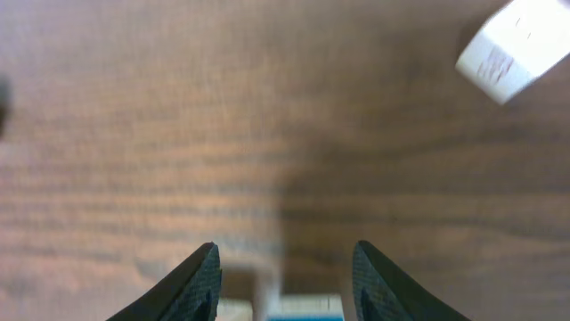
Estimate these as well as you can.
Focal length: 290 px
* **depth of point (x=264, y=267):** 6 inches
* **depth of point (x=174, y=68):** 7 inches
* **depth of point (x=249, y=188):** 6 inches
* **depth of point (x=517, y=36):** 5 inches
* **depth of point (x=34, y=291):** 6 inches
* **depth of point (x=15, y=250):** 7 inches
